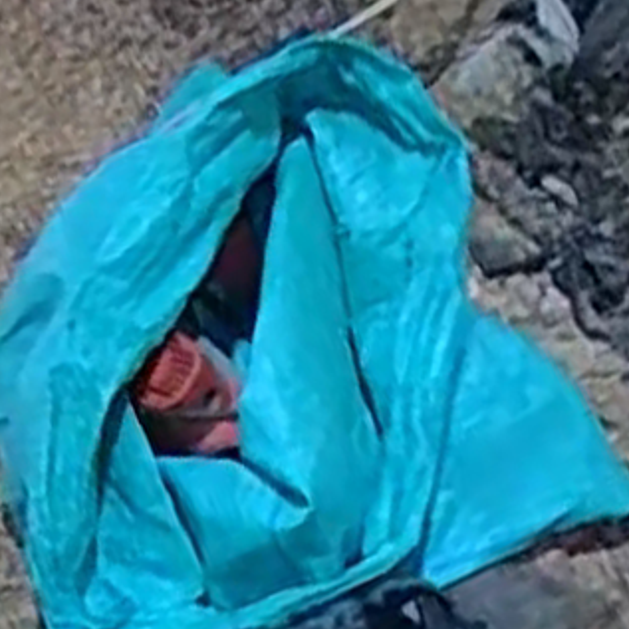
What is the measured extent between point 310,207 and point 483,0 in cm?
40.2

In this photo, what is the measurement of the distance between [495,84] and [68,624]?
618 mm

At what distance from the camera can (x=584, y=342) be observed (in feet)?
3.63

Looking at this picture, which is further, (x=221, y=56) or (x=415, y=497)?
(x=221, y=56)

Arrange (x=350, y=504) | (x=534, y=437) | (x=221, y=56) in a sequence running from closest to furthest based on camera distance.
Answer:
(x=350, y=504) → (x=534, y=437) → (x=221, y=56)

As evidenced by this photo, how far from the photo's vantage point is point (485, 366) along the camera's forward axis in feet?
3.36

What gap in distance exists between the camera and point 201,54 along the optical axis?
1210 mm

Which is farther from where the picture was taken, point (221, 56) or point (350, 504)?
point (221, 56)

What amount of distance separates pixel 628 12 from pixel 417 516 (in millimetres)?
536

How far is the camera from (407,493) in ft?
2.83

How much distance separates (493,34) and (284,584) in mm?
606

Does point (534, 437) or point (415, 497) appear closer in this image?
point (415, 497)

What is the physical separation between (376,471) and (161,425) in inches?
5.28

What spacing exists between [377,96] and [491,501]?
10.51 inches

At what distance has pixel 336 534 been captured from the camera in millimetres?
837

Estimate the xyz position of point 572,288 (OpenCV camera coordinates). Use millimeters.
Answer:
(190, -19, 1126)

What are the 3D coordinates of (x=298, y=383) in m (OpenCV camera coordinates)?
(-0.009, 0.040, 0.855)

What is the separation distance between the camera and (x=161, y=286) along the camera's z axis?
2.945ft

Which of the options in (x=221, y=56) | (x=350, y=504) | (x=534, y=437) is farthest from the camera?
(x=221, y=56)

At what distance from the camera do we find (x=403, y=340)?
925mm

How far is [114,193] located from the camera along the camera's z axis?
97.2cm

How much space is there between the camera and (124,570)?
890 millimetres

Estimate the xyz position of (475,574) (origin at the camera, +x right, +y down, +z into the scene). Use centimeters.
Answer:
(9.8, 16.0, 92.8)
